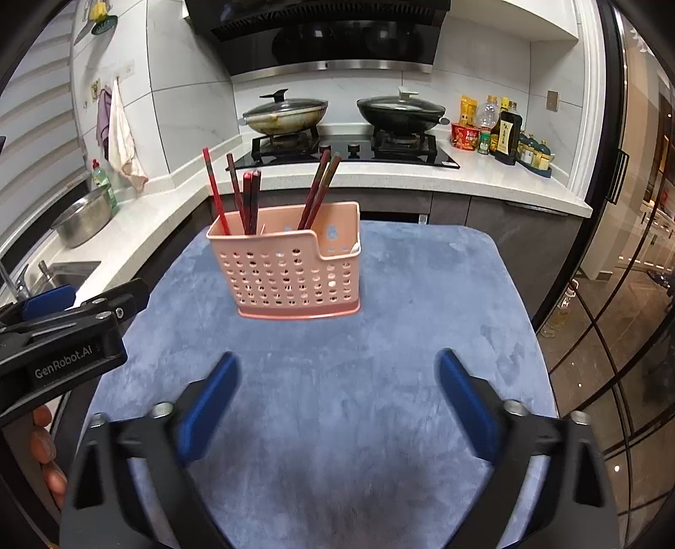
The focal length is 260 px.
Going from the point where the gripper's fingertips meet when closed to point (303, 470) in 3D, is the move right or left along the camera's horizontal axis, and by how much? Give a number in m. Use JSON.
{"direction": "left", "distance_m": 0.039}

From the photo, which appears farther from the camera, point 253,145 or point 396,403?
point 253,145

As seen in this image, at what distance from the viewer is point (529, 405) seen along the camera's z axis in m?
0.24

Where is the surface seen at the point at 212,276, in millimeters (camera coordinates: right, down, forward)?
(-236, -14, 449)

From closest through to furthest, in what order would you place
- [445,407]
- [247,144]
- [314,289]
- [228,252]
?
1. [445,407]
2. [228,252]
3. [314,289]
4. [247,144]

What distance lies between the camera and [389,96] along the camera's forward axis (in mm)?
798

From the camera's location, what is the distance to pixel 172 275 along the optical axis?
0.46 m

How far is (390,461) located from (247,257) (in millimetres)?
280

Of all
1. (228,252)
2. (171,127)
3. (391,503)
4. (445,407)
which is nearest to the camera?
(391,503)

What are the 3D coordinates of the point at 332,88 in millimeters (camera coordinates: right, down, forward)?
(-31, -867, 925)

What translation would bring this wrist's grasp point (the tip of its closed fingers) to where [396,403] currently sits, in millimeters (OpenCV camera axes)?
(64, 101, 145)

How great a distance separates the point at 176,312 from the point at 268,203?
45.3cm

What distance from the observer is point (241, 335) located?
35.3 cm

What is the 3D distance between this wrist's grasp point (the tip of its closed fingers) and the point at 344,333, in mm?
222

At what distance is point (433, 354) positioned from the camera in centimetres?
31.7

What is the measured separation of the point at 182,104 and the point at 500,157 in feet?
3.97

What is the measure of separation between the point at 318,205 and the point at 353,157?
0.54 metres

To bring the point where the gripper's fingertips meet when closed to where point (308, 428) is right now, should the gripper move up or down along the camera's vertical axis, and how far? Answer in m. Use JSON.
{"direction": "down", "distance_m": 0.124}

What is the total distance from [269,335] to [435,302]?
249 millimetres

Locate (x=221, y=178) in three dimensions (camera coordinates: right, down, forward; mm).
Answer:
(-368, -331, 711)

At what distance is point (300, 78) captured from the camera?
0.90 m

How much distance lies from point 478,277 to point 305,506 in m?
0.43

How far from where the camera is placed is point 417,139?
82.0 centimetres

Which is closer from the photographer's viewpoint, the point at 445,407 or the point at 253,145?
the point at 445,407

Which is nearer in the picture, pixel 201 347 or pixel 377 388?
pixel 377 388

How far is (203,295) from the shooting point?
16.31 inches

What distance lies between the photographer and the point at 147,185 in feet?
2.23
